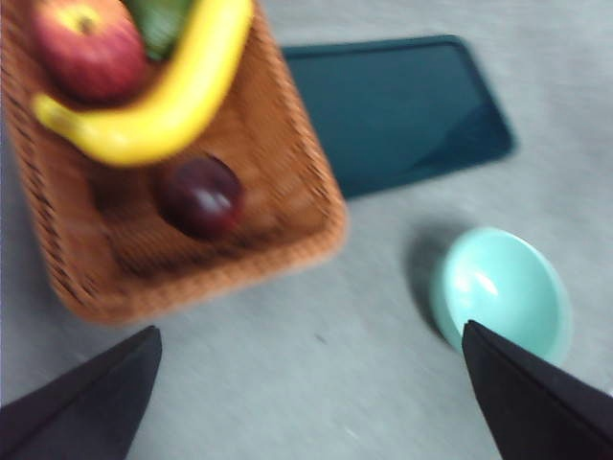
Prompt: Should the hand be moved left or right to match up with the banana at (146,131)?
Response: Left.

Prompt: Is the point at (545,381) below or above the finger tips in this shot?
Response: Below.

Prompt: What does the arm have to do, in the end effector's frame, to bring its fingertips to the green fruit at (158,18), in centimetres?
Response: Left: 11.7 centimetres, up: 10.5 centimetres, forward: 25.7 centimetres.

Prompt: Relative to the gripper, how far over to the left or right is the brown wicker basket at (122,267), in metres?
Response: Left: 0.136 metres.

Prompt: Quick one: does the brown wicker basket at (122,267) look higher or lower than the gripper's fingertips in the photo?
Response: Higher.

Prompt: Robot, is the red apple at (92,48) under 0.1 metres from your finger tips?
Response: No.

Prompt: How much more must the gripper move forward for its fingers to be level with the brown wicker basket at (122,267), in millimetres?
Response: 175 millimetres.

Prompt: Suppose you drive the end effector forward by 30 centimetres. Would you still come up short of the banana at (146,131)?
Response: No.

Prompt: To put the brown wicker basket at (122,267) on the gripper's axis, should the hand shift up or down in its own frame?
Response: Down.

